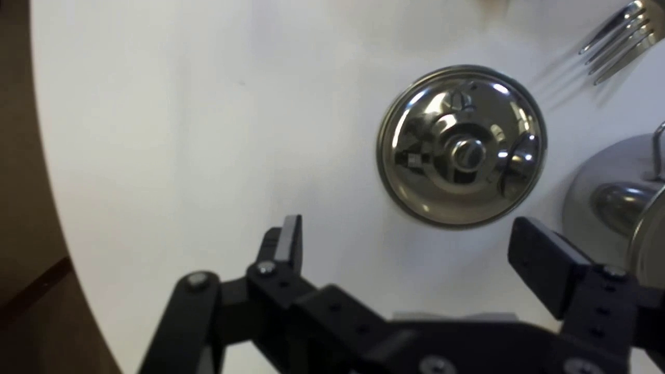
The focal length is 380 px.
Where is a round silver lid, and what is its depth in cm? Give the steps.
Location: (463, 145)
Edges: (377, 146), (546, 146)
Span in pixels = 546 - 377 = 169 px
True span ≈ 9.4 cm
Distance = focal length × true span / span in pixels = 380 × 9.4 / 169 = 21.1 cm
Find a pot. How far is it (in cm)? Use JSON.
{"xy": [608, 207], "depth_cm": 18.8}
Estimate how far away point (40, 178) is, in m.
1.021
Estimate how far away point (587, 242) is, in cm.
20.5
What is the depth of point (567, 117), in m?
0.211
